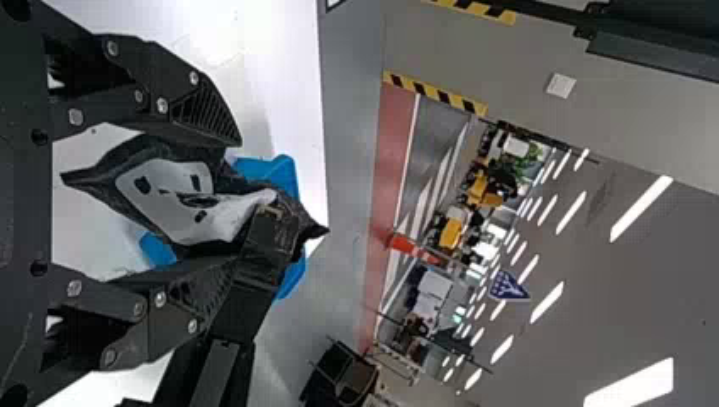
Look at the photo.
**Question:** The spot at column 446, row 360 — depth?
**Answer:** 723.0 centimeters.

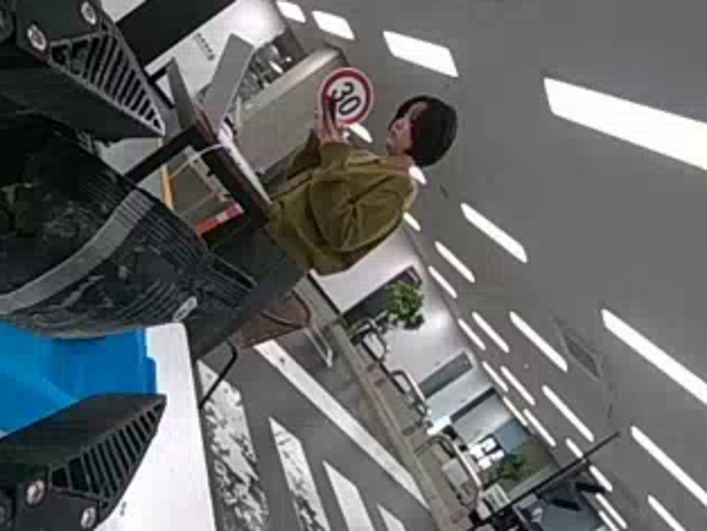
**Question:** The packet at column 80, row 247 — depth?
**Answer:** 16.8 centimeters.

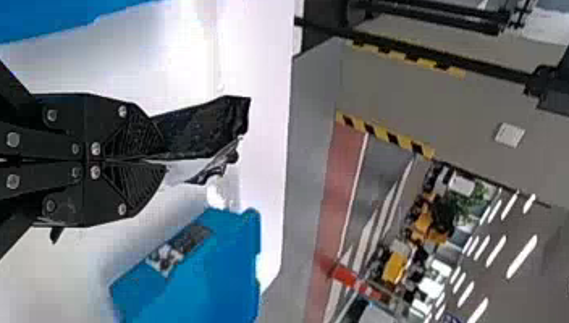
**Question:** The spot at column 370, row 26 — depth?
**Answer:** 250.8 centimeters.

